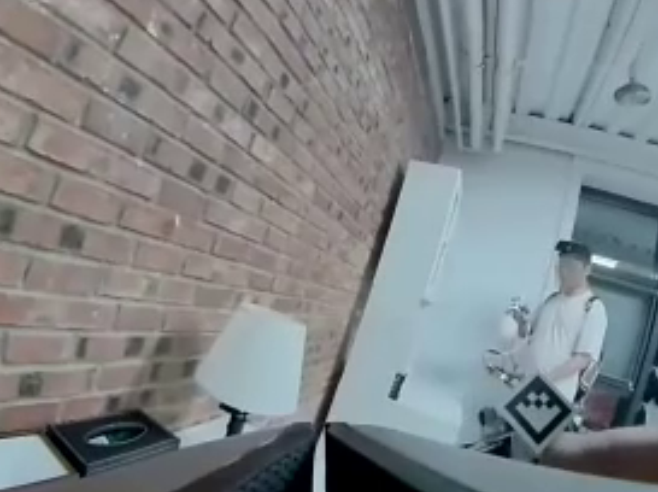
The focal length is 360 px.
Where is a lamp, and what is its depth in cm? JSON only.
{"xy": [251, 370], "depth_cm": 64.1}
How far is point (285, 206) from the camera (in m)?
1.006
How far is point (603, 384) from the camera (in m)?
2.434
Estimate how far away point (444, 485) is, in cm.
6.9
